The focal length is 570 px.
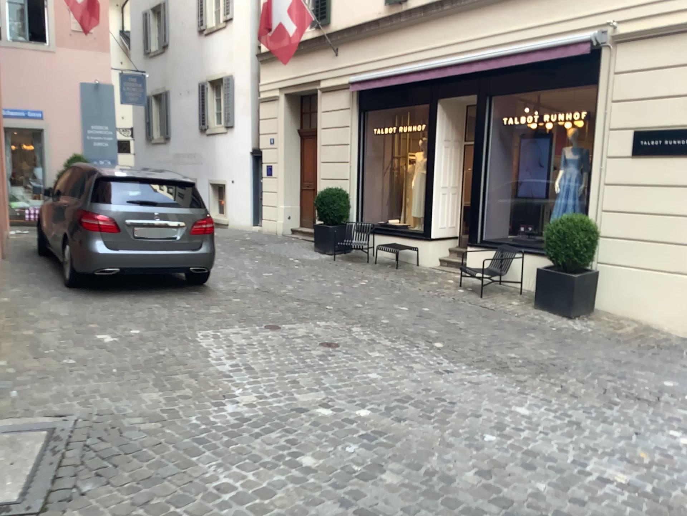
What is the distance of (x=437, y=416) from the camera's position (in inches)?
144

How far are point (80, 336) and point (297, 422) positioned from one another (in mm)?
2433

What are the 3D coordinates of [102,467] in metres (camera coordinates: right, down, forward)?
(-1.10, 0.97, 2.64)

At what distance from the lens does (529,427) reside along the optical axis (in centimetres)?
361

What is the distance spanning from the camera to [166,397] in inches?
141

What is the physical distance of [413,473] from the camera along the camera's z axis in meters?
2.83

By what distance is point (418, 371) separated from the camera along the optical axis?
4.64 metres

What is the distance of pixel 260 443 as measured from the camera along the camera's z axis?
302cm

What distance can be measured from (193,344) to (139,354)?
0.52 meters

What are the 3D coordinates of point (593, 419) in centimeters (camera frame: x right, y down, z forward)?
(175, 110, 389)

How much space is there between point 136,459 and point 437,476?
1475mm

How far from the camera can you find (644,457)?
10.9ft

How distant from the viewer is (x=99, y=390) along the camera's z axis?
3.63 metres

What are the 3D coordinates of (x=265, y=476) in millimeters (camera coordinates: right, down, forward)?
(-340, 1024, 2674)

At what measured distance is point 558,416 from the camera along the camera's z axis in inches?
152
